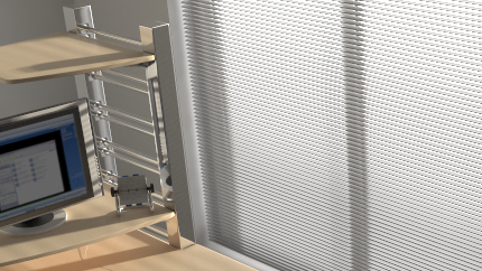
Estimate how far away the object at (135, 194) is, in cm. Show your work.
Edge pixels: (110, 191), (153, 191)
Actual size ≈ 15.7 cm
Size in the image = 153 - 110 = 43 px
Focal length ≈ 990 px
Distance from the camera = focal length * actual size / size in the image = 990 * 15.7 / 43 = 361.5 cm
